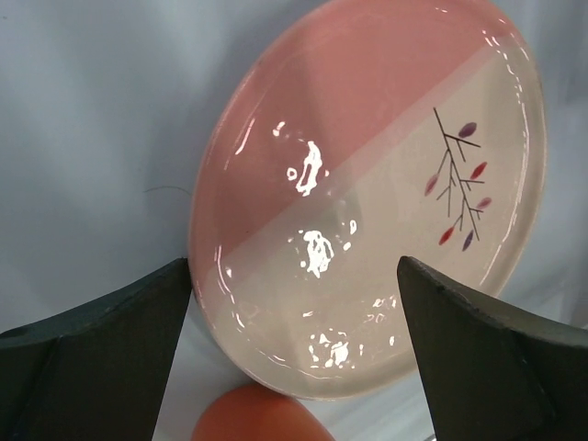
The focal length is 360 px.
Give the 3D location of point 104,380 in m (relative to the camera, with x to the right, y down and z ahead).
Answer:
(-0.046, 0.038, 0.085)

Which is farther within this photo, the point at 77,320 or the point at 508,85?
the point at 508,85

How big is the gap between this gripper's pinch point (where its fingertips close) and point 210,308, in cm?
4.0

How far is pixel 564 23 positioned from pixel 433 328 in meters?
0.194

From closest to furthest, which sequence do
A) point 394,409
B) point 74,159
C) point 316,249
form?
1. point 74,159
2. point 316,249
3. point 394,409

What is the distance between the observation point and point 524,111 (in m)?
0.197

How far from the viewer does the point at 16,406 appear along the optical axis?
61mm

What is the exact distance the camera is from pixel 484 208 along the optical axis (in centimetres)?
21.1

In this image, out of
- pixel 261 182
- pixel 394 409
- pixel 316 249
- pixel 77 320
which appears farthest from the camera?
pixel 394 409

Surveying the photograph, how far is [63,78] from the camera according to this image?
11.2cm

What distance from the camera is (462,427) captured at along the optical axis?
92 millimetres

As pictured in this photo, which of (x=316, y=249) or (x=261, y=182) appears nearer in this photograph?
(x=261, y=182)

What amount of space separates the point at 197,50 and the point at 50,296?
0.341ft

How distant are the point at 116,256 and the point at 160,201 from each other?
0.089 feet

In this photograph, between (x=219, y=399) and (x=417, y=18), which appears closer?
(x=417, y=18)

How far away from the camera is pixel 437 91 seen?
16.8 centimetres

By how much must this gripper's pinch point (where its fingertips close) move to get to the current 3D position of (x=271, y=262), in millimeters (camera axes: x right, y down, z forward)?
(-10, 0, 12)

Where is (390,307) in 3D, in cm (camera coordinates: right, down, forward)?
(5.3, 4.8, 20.6)

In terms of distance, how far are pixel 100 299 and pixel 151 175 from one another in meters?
0.051

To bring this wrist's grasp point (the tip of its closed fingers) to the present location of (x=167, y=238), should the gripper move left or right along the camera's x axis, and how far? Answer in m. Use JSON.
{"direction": "left", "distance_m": 0.049}

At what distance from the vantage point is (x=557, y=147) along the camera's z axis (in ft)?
0.747

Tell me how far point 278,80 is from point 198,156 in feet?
0.136

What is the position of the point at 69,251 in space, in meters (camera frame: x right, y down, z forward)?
(-0.082, 0.010, 0.129)

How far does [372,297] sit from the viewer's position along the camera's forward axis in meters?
0.197

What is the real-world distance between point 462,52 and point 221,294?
15.6 cm

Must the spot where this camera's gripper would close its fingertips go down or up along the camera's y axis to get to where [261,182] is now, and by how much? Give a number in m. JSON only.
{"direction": "up", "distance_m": 0.034}

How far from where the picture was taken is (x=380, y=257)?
0.190 m
